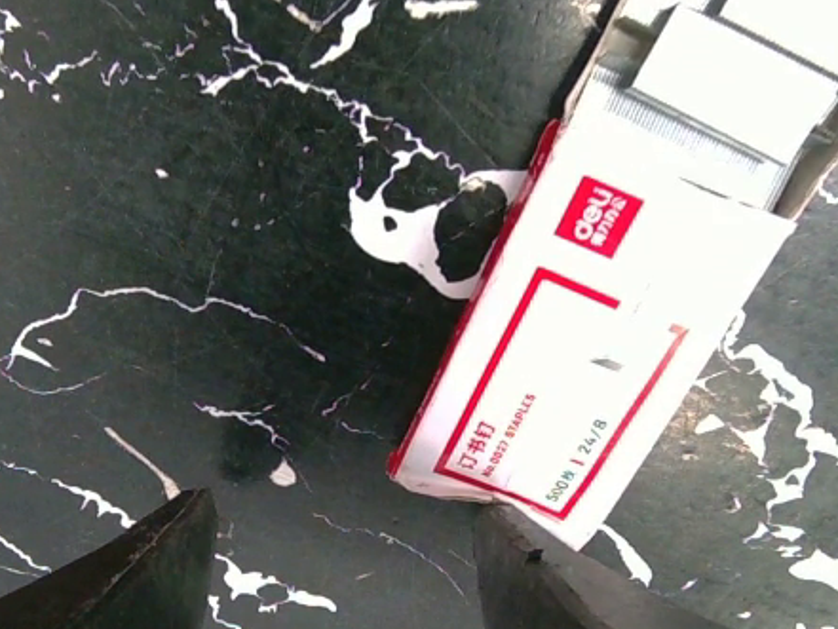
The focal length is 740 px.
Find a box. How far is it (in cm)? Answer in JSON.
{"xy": [648, 217], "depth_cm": 11.2}
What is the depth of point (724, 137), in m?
0.108
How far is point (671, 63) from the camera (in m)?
0.107
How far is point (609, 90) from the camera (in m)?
0.110
